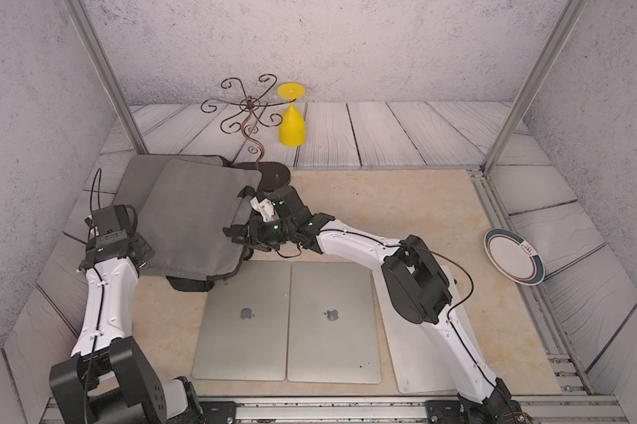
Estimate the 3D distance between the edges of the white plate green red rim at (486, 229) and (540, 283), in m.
0.19
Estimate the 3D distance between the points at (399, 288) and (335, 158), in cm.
72.5
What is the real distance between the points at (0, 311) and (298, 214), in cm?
58.2
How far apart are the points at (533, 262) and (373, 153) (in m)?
0.57
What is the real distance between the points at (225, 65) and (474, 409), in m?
0.98
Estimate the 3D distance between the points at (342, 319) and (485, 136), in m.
0.78
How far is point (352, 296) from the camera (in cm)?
92.8
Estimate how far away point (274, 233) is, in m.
0.83
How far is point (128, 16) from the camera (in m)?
0.89
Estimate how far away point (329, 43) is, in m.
0.95
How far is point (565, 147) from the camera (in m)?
0.92
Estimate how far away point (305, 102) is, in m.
1.08
